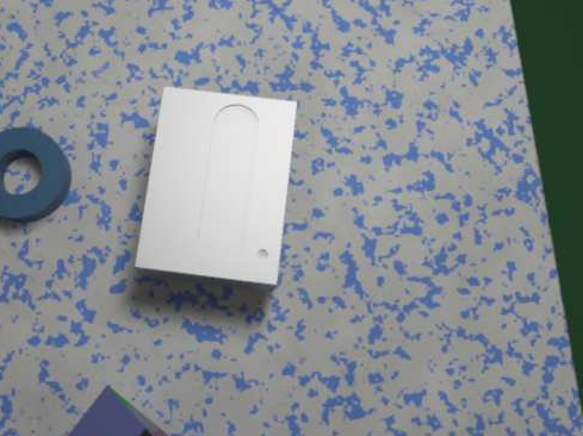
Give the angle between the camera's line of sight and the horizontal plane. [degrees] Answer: 78
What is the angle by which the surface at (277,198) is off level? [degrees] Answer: 0
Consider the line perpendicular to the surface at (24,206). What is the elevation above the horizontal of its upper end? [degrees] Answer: 90
